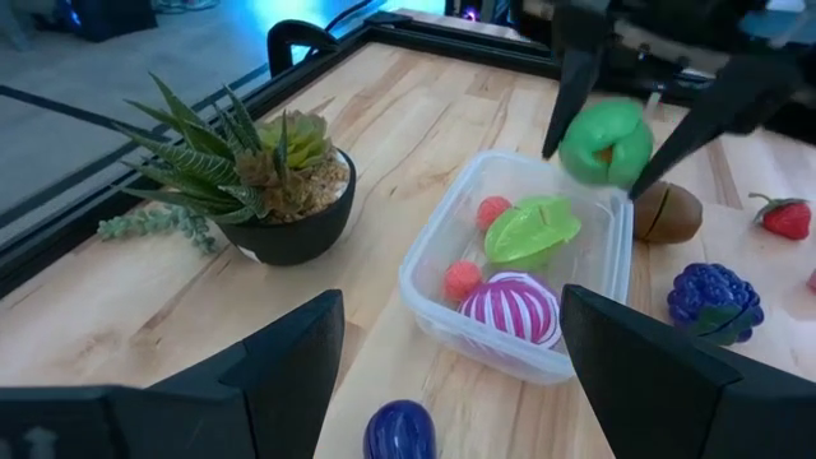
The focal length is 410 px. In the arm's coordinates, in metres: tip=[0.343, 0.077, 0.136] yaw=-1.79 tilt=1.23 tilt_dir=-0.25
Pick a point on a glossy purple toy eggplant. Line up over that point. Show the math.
Glossy purple toy eggplant: at (400, 435)
Going straight down, the gripper lands: below the picture
Offset right in the picture ≈ -0.006 m
Offset up in the picture ≈ 0.016 m
Picture right, in the arm's axes = (cos(yaw), sin(yaw)) = (cos(-1.79), sin(-1.79)) = (-0.217, -0.976)
Picture up, in the arm's axes = (-sin(yaw), cos(yaw)) = (0.976, -0.217)
Move = offset right × picture right + offset up × picture up = -0.006 × (-0.217, -0.976) + 0.016 × (0.976, -0.217) = (0.017, 0.002) m
New position = tip + move = (0.343, 0.077) + (0.017, 0.002) = (0.360, 0.079) m
Distance to move = √(0.017² + 0.002²) = 0.017 m
Lined up already (within 0.02 m)? 0.017 < 0.02, so yes
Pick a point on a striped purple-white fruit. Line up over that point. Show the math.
Striped purple-white fruit: at (511, 304)
Going straight down, the gripper lands: below the picture
Offset right in the picture ≈ 0.054 m
Offset up in the picture ≈ 0.083 m
Picture right, in the arm's axes = (cos(yaw), sin(yaw)) = (cos(-1.79), sin(-1.79)) = (-0.217, -0.976)
Picture up, in the arm's axes = (-sin(yaw), cos(yaw)) = (0.976, -0.217)
Move = offset right × picture right + offset up × picture up = 0.054 × (-0.217, -0.976) + 0.083 × (0.976, -0.217) = (0.069, -0.071) m
New position = tip + move = (0.343, 0.077) + (0.069, -0.071) = (0.412, 0.006) m
Distance to move = √(0.069² + (-0.071)²) = 0.099 m
Lined up already (within 0.02 m)? 0.099 ≥ 0.02, so no
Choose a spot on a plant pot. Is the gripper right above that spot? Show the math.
Plant pot: at (284, 244)
Going straight down, the gripper lands: below the picture
Offset right in the picture ≈ -0.084 m
Offset up in the picture ≈ 0.128 m
Picture right, in the arm's axes = (cos(yaw), sin(yaw)) = (cos(-1.79), sin(-1.79)) = (-0.217, -0.976)
Picture up, in the arm's axes = (-sin(yaw), cos(yaw)) = (0.976, -0.217)
Move = offset right × picture right + offset up × picture up = -0.084 × (-0.217, -0.976) + 0.128 × (0.976, -0.217) = (0.143, 0.054) m
New position = tip + move = (0.343, 0.077) + (0.143, 0.054) = (0.486, 0.131) m
Distance to move = √(0.143² + 0.054²) = 0.153 m
Lined up (within 0.02 m)? 0.153 ≥ 0.02, so no
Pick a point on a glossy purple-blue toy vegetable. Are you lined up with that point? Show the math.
Glossy purple-blue toy vegetable: at (715, 310)
Going straight down, the gripper lands: below the picture
Offset right in the picture ≈ 0.184 m
Offset up in the picture ≈ 0.090 m
Picture right, in the arm's axes = (cos(yaw), sin(yaw)) = (cos(-1.79), sin(-1.79)) = (-0.217, -0.976)
Picture up, in the arm's axes = (-sin(yaw), cos(yaw)) = (0.976, -0.217)
Move = offset right × picture right + offset up × picture up = 0.184 × (-0.217, -0.976) + 0.090 × (0.976, -0.217) = (0.048, -0.199) m
New position = tip + move = (0.343, 0.077) + (0.048, -0.199) = (0.391, -0.122) m
Distance to move = √(0.048² + (-0.199)²) = 0.205 m
Lined up (within 0.02 m)? 0.205 ≥ 0.02, so no
